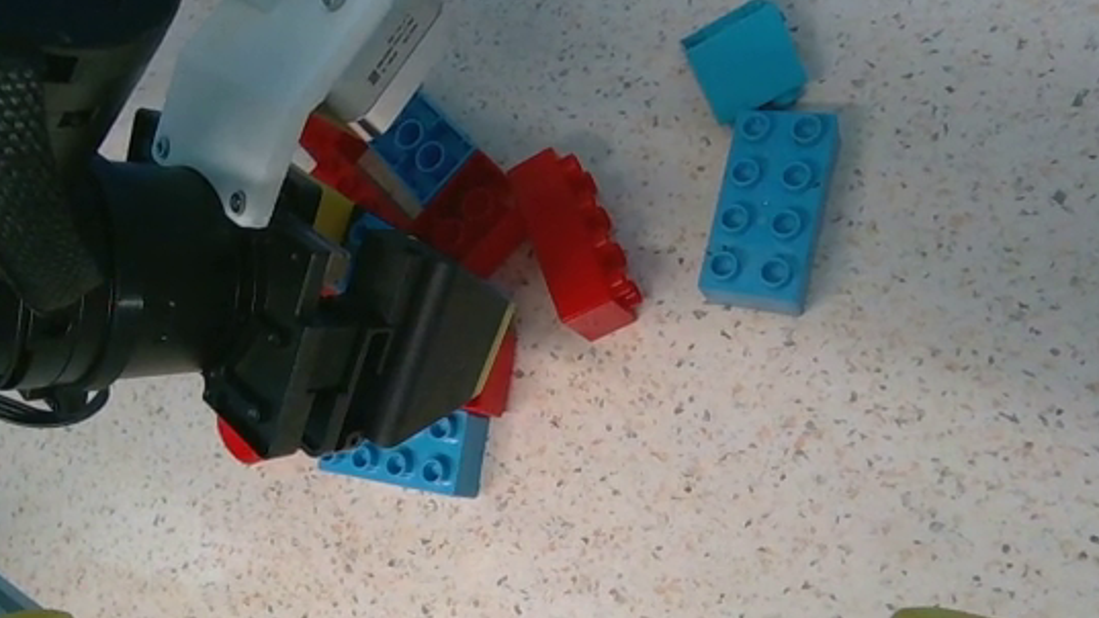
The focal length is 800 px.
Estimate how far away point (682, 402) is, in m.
0.278
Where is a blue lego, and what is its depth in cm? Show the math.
Location: (758, 262)
Edge pixels: (749, 308), (791, 114)
Apparent size = √((791 - 749)² + (308 - 114)²) = 198 px
Actual size ≈ 6.5 cm
Distance = focal length · actual size / apparent size = 800 · 6.5 / 198 = 26.3 cm
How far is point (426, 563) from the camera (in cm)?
31.1
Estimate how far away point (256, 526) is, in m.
0.353
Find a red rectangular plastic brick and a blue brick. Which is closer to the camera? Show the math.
Red rectangular plastic brick: pixel (580, 256), depth ≈ 27.4 cm
Blue brick: pixel (420, 148), depth ≈ 32.4 cm
Comparison: 27.4 < 32.4
Closer: red rectangular plastic brick
